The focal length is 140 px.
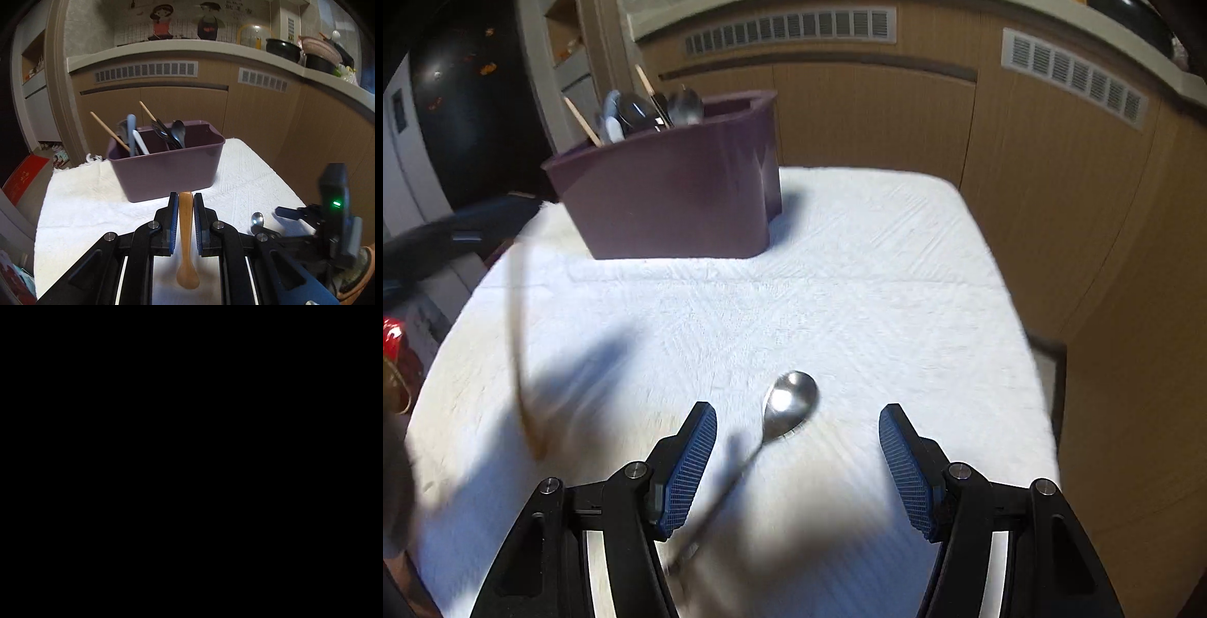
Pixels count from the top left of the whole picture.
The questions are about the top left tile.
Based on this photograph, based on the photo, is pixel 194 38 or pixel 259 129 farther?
pixel 194 38

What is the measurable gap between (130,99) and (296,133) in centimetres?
93.9

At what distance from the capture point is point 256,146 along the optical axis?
80.2 centimetres

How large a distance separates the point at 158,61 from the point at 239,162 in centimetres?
58.3

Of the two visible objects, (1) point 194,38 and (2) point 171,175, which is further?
(1) point 194,38

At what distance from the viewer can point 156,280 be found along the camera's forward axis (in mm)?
146

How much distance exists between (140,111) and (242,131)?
573mm

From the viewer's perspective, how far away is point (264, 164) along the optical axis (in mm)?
354

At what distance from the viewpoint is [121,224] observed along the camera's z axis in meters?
0.212

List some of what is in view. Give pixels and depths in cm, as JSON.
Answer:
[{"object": "grey-blue handle", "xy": [131, 133], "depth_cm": 23.6}, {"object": "wooden spoon", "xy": [186, 225], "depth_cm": 11.5}]

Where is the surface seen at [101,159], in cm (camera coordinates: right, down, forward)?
(-22.5, 0.1, 33.4)

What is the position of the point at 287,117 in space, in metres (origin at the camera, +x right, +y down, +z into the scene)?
(0.577, -0.241, 0.653)

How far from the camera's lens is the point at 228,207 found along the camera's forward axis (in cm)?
25.0

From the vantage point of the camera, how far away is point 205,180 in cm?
27.0

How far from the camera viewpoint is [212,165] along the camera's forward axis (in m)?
0.252

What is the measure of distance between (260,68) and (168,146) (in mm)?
621

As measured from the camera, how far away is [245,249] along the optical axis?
2.37 inches

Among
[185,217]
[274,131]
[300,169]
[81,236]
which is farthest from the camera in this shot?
[274,131]
